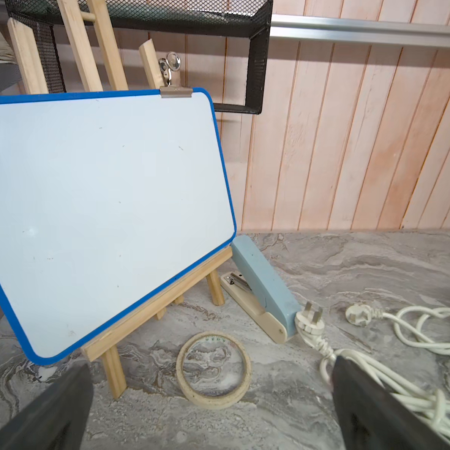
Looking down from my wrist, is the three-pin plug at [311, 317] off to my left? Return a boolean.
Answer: False
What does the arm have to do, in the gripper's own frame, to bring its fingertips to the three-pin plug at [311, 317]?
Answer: 12.7 cm to the right, 15.4 cm down, 17.9 cm forward
